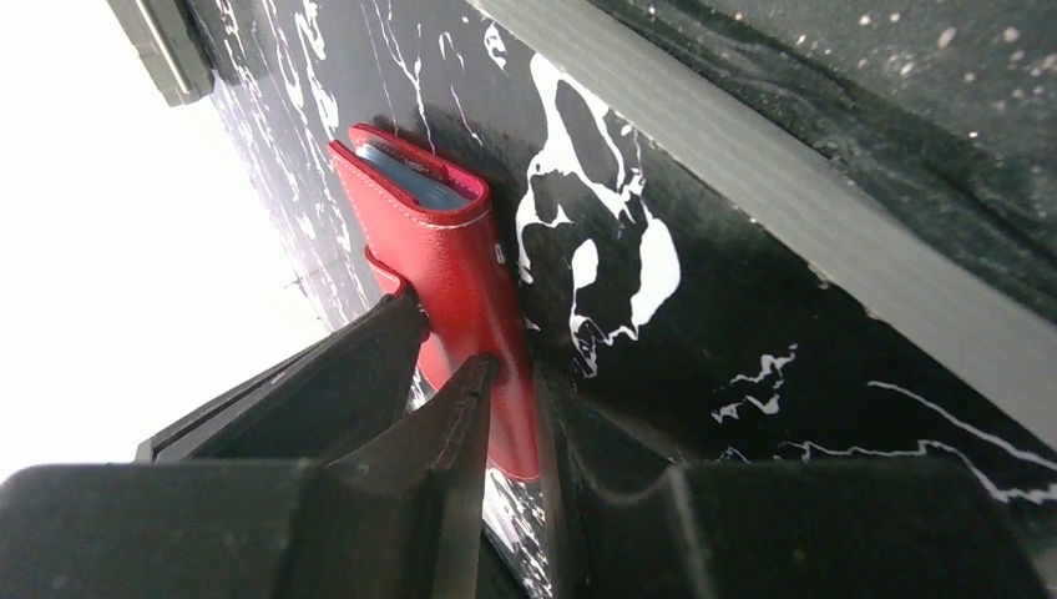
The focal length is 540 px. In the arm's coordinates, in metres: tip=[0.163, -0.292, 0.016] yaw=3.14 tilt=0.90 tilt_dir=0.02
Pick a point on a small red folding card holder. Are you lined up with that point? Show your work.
Small red folding card holder: pixel (434, 250)
Where the gripper would land if lowered straight down: (510, 368)
Error right in the picture ≈ -0.017 m
Error up in the picture ≈ 0.038 m
Picture right, in the arm's axes = (cos(yaw), sin(yaw)) = (cos(3.14), sin(3.14)) = (-1.000, 0.002)
Picture up, in the arm's axes = (-sin(yaw), cos(yaw)) = (-0.002, -1.000)
Move = error right * picture right + error up * picture up = -0.017 * (-1.000, 0.002) + 0.038 * (-0.002, -1.000) = (0.017, -0.038) m
Target = tip + move = (0.163, -0.292) + (0.017, -0.038) = (0.180, -0.330) m
Length of the move = sqrt(0.017^2 + (-0.038)^2) = 0.042 m
Lined up (within 0.02 m)? 0.042 >= 0.02, so no
